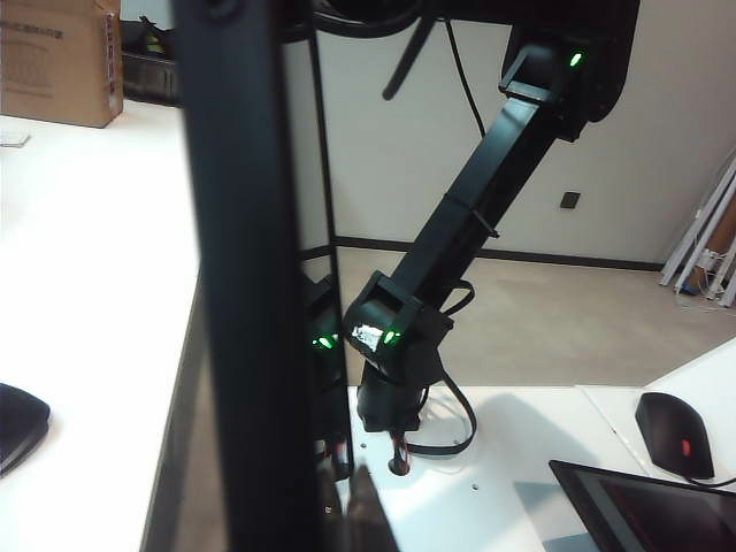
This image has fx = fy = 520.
Q: distance camera pixel <605, 297>
A: It's 98 inches away.
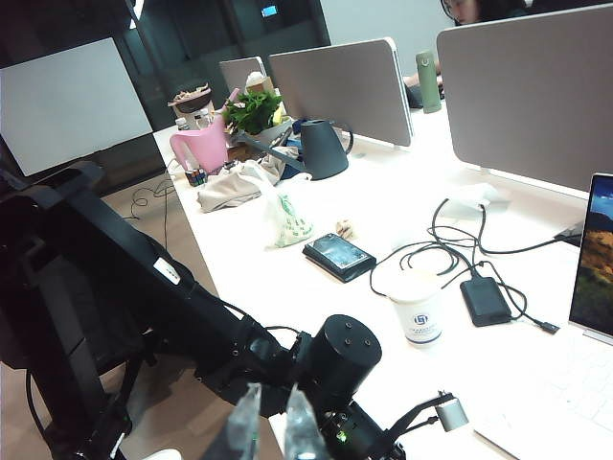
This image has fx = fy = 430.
Q: distance camera the black power brick located at <486, 298>
A: It's 25 inches away.
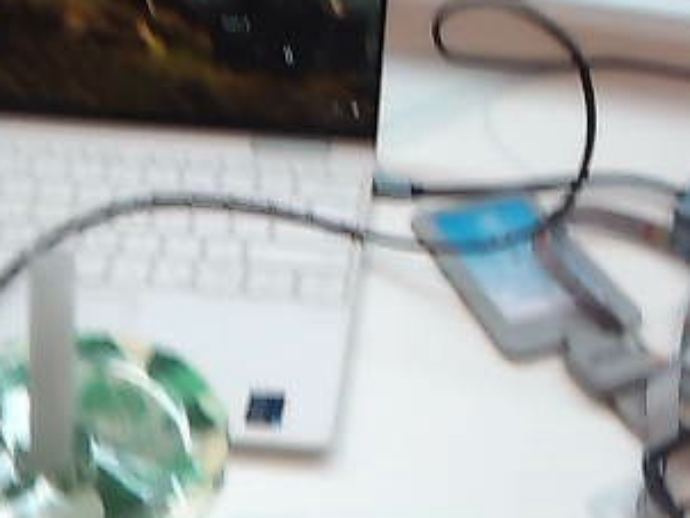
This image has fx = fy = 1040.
Q: distance camera pixel <446, 274>
A: It's 18 inches away.
